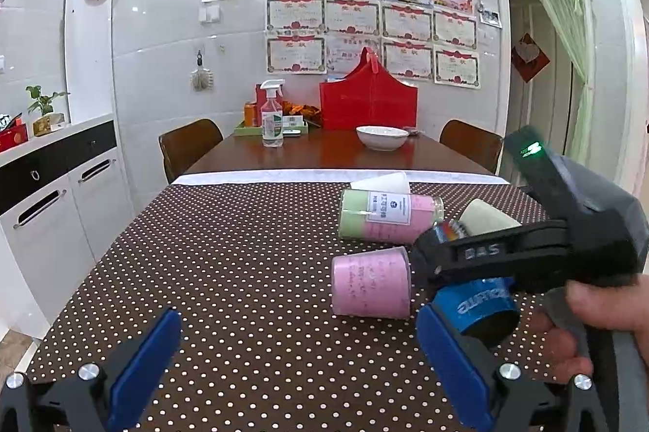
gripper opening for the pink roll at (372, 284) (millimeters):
68
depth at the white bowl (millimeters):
845
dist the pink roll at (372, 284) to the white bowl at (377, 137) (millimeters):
697
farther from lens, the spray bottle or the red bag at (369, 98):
red bag
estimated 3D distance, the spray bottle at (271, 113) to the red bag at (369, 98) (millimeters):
488
